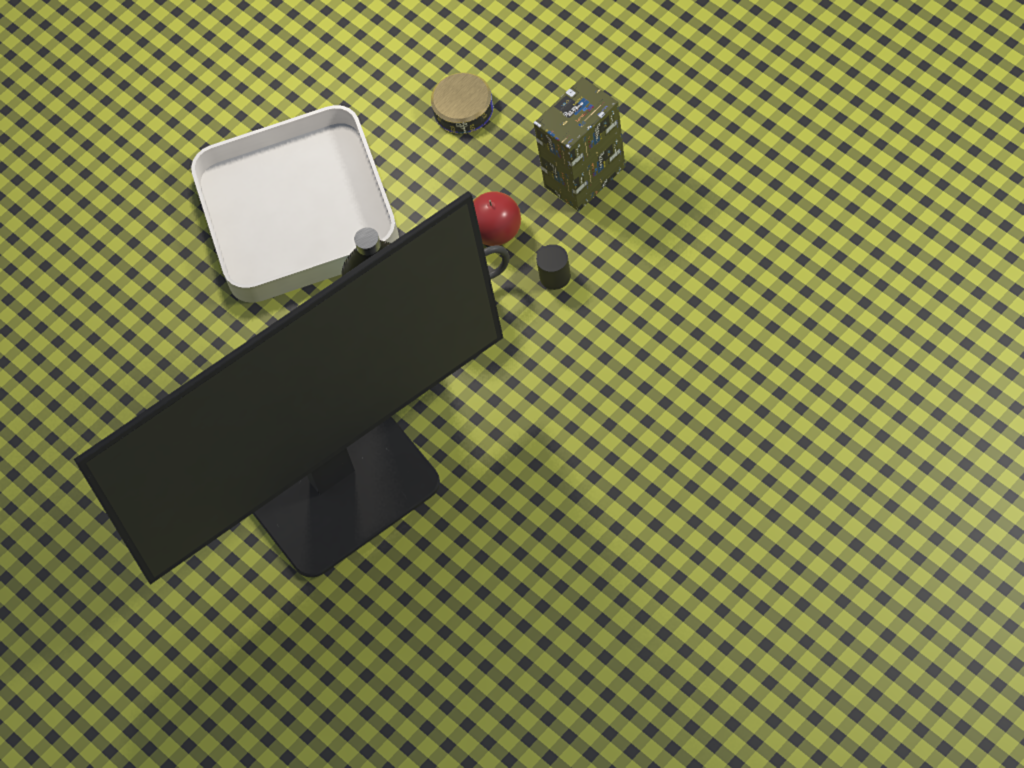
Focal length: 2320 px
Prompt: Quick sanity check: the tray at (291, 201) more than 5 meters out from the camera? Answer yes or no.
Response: No.

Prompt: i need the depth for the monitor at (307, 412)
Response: Approx. 2.79 meters.

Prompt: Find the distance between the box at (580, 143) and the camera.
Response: Approx. 3.03 meters.

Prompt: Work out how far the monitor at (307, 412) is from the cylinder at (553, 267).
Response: Approx. 0.45 meters.

